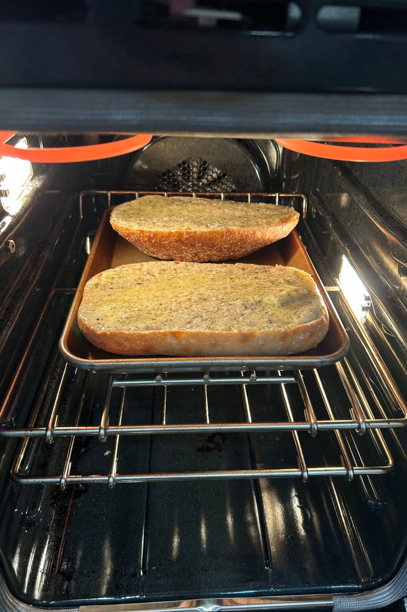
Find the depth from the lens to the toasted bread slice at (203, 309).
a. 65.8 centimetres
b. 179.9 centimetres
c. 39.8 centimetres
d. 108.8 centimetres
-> a
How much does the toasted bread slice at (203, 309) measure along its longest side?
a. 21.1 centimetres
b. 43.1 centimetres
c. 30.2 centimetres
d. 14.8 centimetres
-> c
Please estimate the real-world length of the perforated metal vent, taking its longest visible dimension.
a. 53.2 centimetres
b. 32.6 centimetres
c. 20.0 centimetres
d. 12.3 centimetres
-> d
